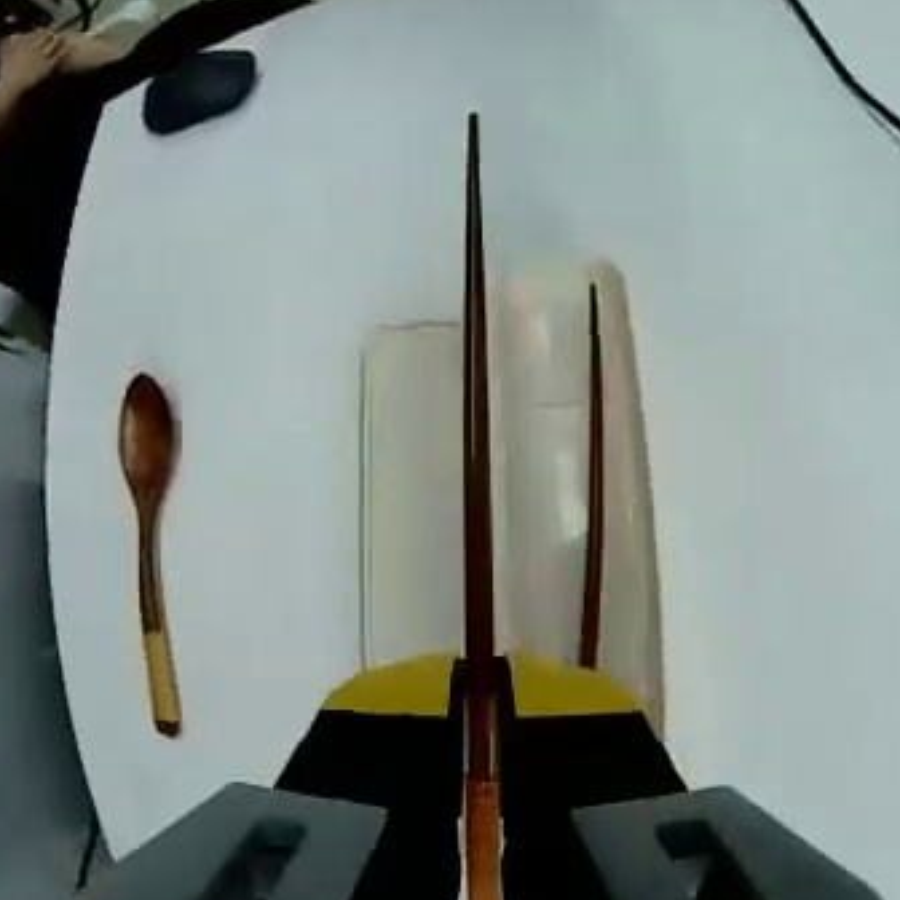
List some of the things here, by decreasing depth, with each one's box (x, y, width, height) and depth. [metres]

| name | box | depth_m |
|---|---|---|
| black computer mouse | [142, 51, 115, 83] | 0.319 |
| wooden spoon | [121, 372, 61, 365] | 0.252 |

